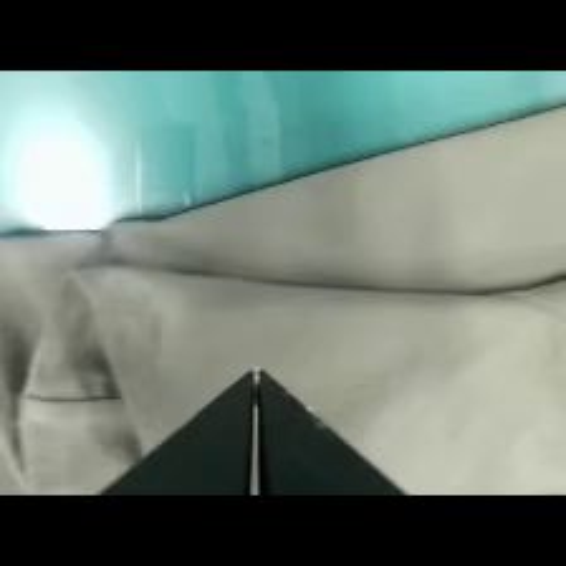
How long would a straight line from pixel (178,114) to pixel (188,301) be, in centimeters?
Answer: 7.5 cm
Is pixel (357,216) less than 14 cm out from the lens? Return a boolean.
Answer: false
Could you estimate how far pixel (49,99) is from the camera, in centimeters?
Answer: 23.5 cm
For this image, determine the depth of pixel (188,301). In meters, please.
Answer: 0.251 m
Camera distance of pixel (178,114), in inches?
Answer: 9.5 in
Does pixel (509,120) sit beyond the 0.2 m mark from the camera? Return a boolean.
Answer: true
